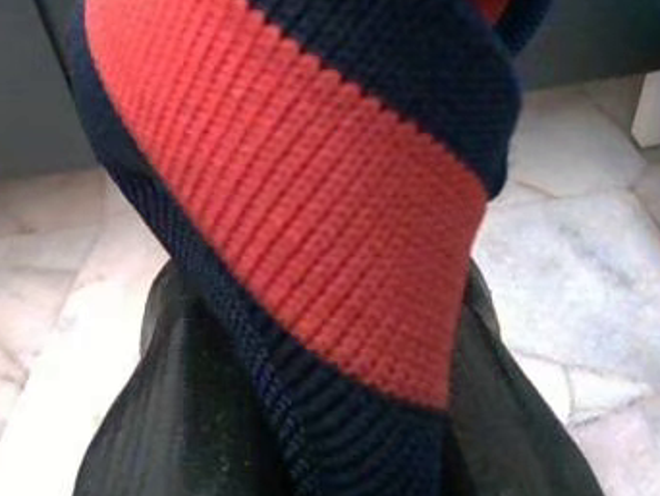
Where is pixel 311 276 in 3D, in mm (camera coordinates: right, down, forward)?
(-1, 2, 56)

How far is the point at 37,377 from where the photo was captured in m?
0.992

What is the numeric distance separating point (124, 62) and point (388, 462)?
0.122 feet

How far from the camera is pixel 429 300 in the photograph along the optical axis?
0.059 meters

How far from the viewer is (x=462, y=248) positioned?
0.201 ft

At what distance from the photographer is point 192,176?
59mm

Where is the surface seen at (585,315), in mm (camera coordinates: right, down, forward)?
(310, 82, 988)

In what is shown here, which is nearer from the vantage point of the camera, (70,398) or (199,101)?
(199,101)

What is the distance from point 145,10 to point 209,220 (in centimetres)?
1.8

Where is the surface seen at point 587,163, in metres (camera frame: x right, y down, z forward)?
(0.366, -0.123, 1.150)

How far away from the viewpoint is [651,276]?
3.333 ft

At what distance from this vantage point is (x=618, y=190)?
3.651 feet

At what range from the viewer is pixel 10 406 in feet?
3.169

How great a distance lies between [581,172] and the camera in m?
1.140

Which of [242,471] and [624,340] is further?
[624,340]

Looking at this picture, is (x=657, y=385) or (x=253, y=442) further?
(x=657, y=385)

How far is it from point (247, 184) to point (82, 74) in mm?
22

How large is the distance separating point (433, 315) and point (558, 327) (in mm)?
964

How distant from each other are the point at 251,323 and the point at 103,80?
0.96 inches

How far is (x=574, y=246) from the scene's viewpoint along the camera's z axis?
1.055m

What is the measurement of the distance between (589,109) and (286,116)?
1249 millimetres
